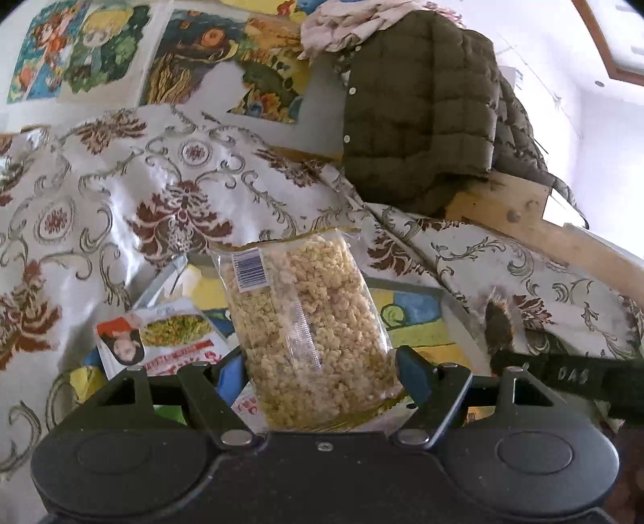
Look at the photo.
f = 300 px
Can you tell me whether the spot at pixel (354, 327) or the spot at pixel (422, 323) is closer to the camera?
the spot at pixel (354, 327)
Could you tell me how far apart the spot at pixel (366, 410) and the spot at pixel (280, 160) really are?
55 centimetres
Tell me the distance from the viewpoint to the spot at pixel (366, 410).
13 centimetres
